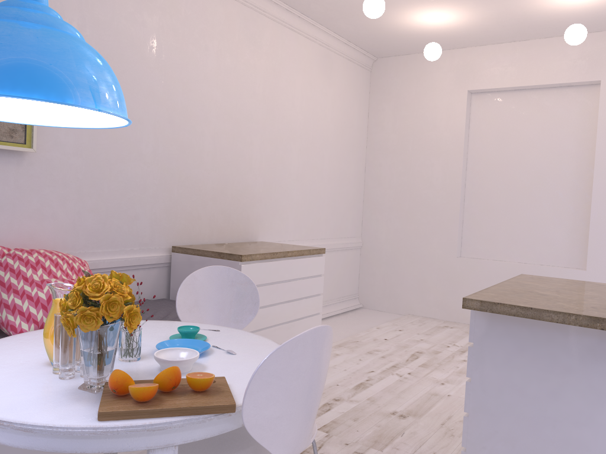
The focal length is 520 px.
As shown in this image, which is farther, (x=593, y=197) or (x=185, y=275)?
(x=593, y=197)

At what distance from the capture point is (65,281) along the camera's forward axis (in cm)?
266

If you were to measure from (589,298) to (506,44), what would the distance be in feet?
12.5

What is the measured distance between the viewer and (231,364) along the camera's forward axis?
71.3 inches

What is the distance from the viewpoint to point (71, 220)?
10.3ft

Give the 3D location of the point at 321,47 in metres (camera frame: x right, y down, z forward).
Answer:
(0.18, -1.80, 5.25)

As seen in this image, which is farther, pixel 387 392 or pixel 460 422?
pixel 387 392

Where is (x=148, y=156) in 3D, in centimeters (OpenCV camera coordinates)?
(-105, -48, 357)

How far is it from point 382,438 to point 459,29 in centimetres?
393

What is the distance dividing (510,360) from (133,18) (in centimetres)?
299

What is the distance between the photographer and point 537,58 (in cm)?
517

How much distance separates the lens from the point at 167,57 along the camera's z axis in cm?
365

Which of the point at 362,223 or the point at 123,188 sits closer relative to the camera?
the point at 123,188

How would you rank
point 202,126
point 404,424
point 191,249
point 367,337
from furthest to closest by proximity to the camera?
point 367,337
point 202,126
point 191,249
point 404,424

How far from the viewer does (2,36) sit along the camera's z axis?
4.18 ft

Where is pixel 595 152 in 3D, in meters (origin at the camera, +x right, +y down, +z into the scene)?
(2.73, -0.70, 4.90)

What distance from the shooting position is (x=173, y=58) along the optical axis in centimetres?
369

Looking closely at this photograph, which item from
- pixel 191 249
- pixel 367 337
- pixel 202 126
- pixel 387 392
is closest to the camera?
pixel 387 392

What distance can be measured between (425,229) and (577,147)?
1.70 m

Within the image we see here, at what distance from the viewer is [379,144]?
6.13 m

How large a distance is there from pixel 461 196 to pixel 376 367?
97.3 inches

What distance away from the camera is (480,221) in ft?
18.5

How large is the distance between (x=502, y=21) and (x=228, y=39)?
2493mm
